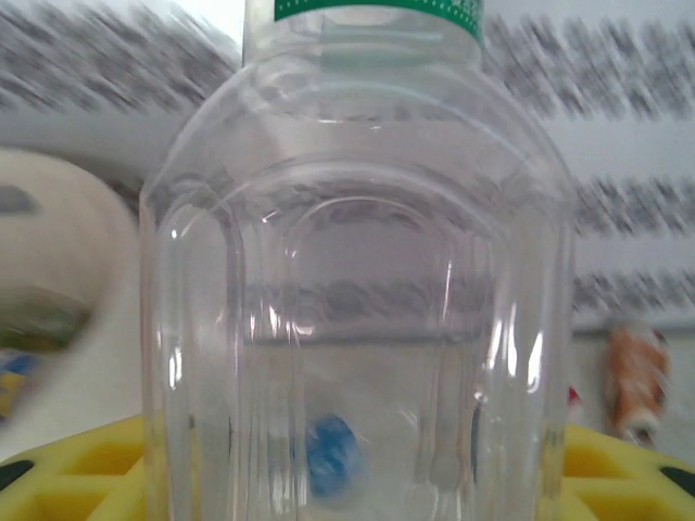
Input: Estimate the camera's range to point column 588, row 113.
Output: 351 mm.
Input: Which is farther out, point column 661, row 284 or point column 100, row 189?
Output: Point column 661, row 284.
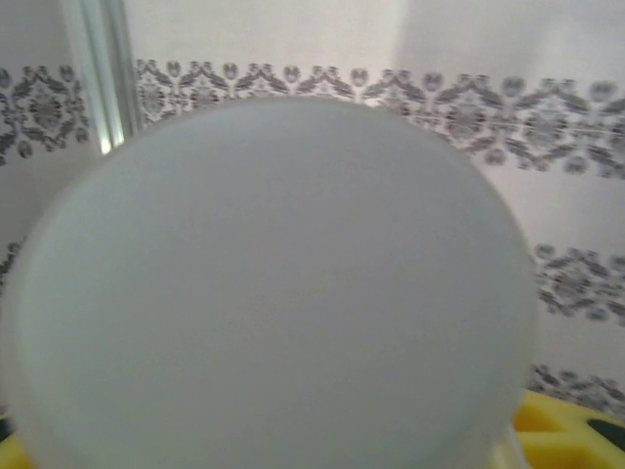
Input: Estimate the camera's range to point column 90, row 81.
Output: 359 mm.
Input: Which is farther out, point column 477, row 100 or point column 429, row 293?
Output: Point column 477, row 100.
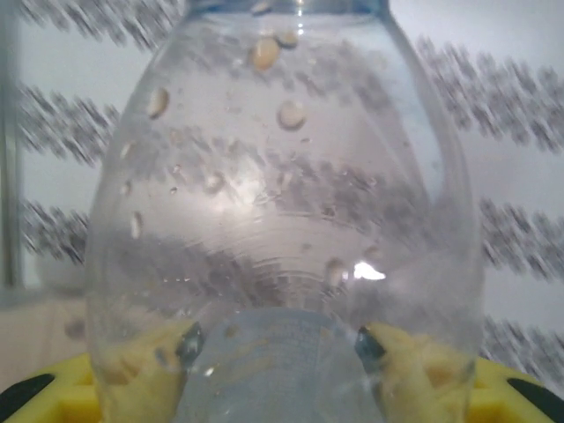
Input: Estimate the camera's range to point column 458, row 45.
Output: 326 mm.
Input: Which is farther out, point column 529, row 103 or point column 555, row 271?
Output: Point column 555, row 271.
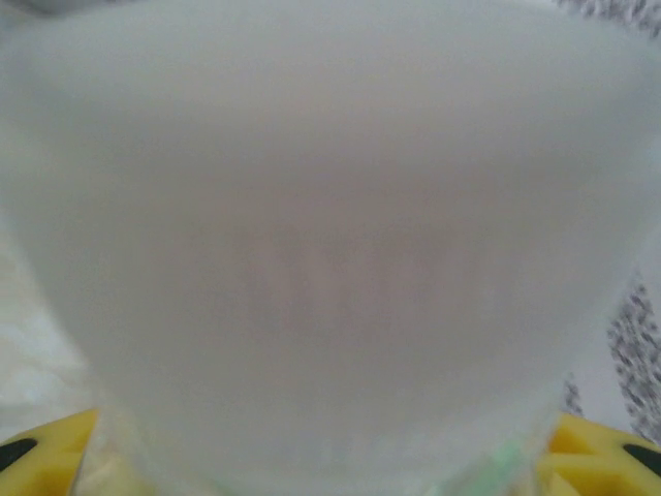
Input: Estimate the camera's range to point column 22, row 358.
Output: 282 mm.
Input: Which is farther out, point column 65, row 423 or point column 52, row 409?
Output: Point column 52, row 409.
